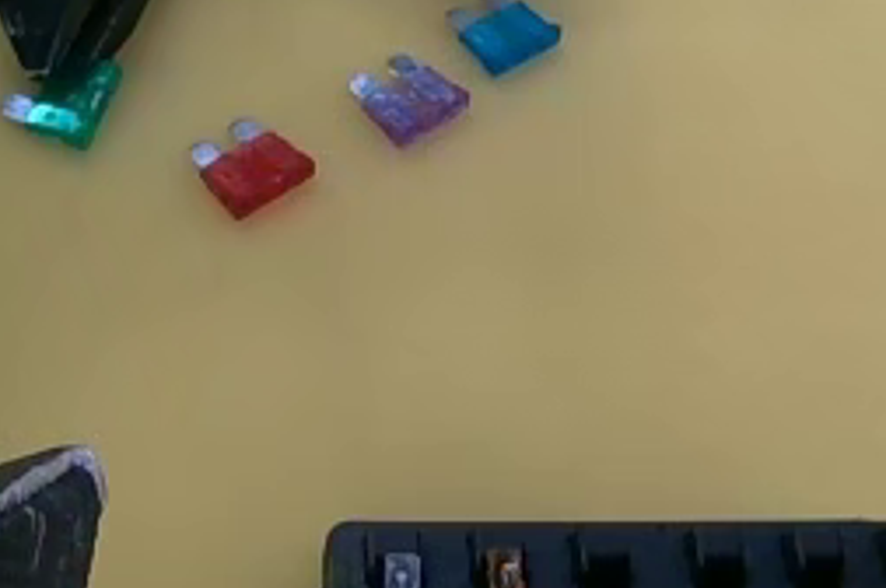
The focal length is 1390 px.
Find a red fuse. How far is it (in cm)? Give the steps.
Pixel: (246, 173)
Edges: (208, 188), (284, 144)
Apparent span = sqrt((284 - 208)**2 + (188 - 144)**2) = 88 px
Actual span ~ 1.7 cm
Distance = focal length * actual span / apparent span = 1390 * 1.7 / 88 = 26.9 cm
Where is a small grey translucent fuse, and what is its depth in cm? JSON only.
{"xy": [400, 568], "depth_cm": 19.6}
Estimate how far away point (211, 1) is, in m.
0.275
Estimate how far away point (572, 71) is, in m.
0.276
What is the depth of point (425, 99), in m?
0.265
